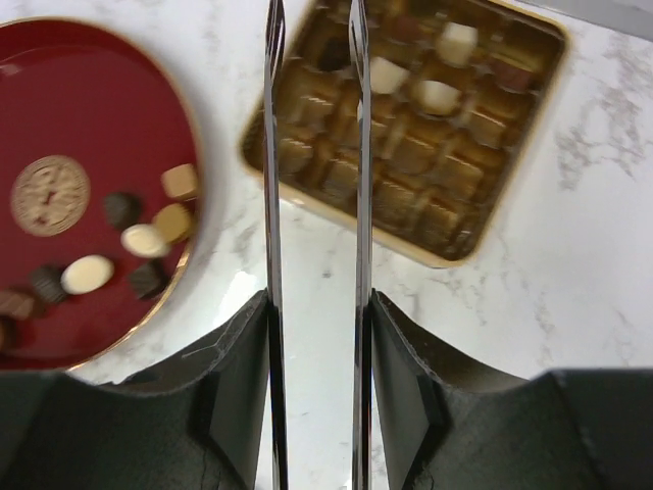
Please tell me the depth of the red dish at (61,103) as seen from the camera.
About 35.7 cm.
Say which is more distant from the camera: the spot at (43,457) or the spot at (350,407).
The spot at (350,407).
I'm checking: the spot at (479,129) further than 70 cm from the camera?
No.
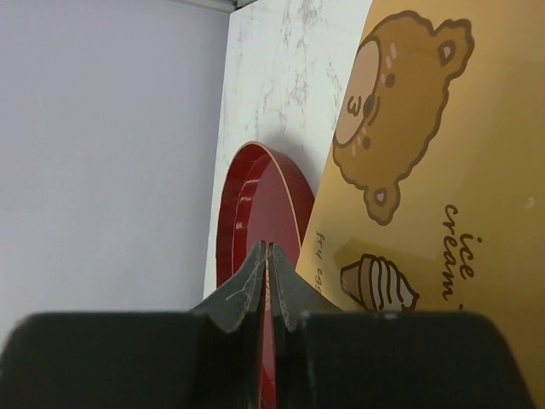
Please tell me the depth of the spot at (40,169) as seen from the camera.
About 61.8 cm.
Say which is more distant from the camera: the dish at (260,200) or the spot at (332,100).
The dish at (260,200).
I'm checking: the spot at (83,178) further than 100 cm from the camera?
No.
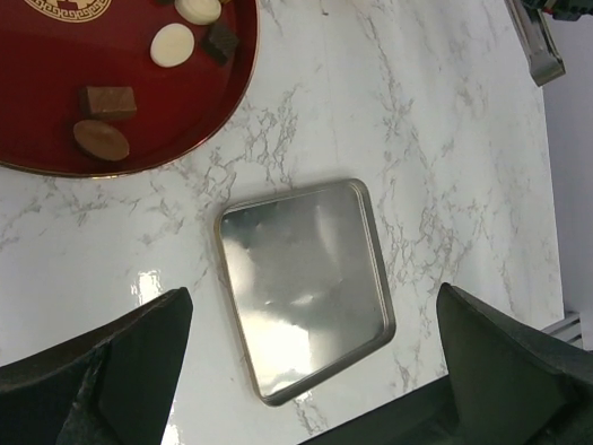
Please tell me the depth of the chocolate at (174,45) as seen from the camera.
About 35.3 cm.
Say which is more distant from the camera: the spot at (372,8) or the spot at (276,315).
The spot at (372,8).
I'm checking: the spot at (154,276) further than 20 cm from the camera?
Yes.
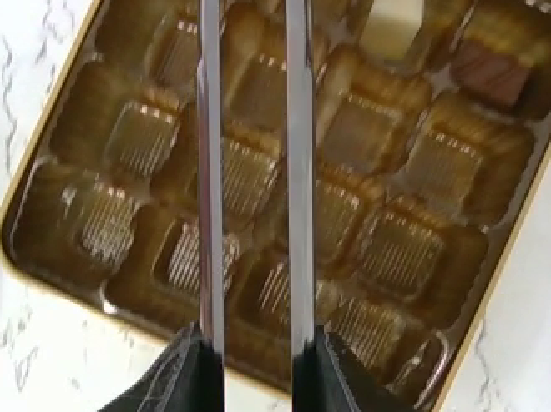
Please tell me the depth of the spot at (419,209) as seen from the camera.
About 28.8 cm.
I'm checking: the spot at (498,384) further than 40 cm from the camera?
No.
